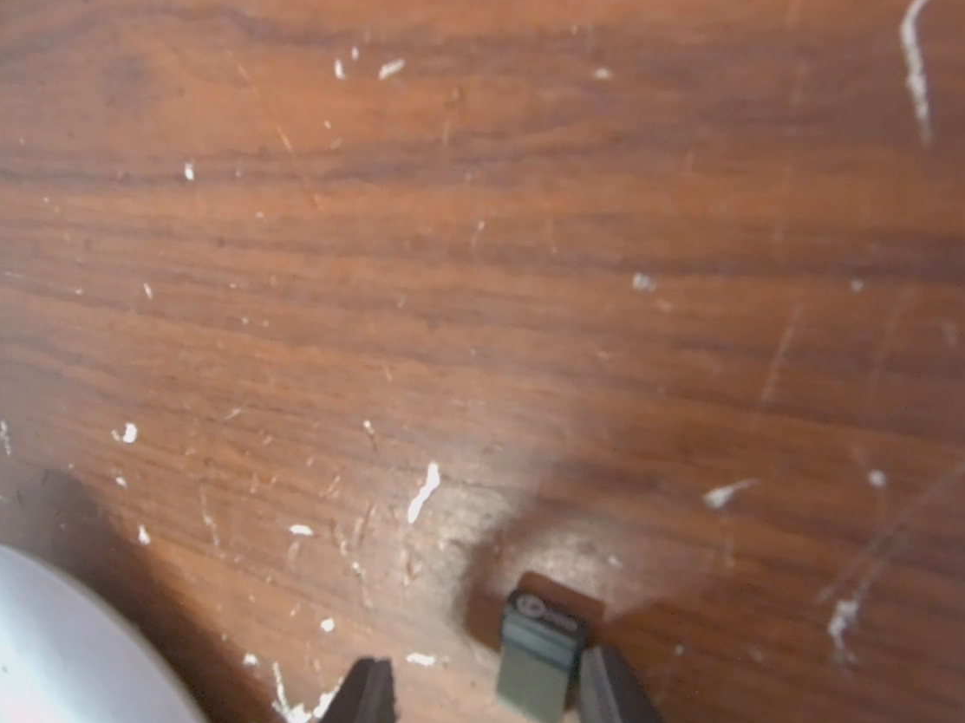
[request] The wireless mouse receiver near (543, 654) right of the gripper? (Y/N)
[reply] Y
